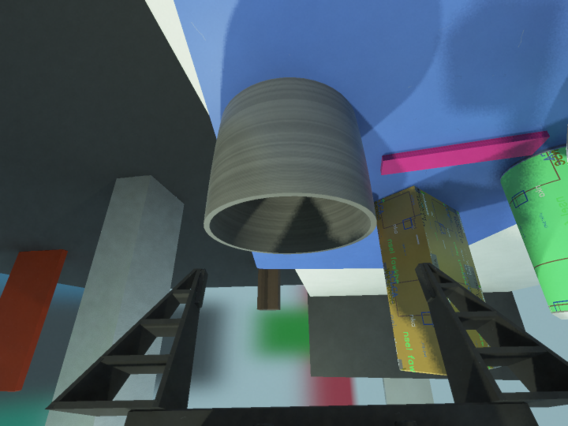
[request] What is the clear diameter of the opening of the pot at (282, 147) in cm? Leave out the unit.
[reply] 9
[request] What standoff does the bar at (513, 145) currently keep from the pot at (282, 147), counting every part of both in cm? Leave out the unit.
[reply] 3
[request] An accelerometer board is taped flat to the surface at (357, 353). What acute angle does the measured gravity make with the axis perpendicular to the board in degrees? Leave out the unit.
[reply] 90
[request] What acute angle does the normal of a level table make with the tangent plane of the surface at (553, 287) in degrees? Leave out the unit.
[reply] 0
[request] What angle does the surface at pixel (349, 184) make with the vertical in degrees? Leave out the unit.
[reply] 0
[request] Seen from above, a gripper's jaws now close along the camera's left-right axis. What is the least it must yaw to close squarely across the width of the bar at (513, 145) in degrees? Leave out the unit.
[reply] 75
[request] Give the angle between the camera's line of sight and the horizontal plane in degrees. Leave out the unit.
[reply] 24
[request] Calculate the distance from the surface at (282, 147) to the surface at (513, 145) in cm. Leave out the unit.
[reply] 18
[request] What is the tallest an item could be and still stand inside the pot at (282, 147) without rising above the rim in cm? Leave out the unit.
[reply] 7
